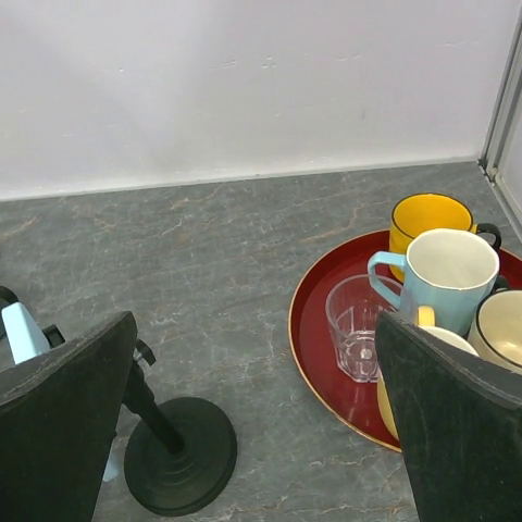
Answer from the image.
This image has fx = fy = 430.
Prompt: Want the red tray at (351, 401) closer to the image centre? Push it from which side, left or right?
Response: right

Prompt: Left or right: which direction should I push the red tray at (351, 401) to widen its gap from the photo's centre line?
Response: right

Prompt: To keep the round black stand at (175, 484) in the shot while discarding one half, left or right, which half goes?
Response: right

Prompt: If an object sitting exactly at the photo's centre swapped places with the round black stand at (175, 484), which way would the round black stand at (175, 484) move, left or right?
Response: right

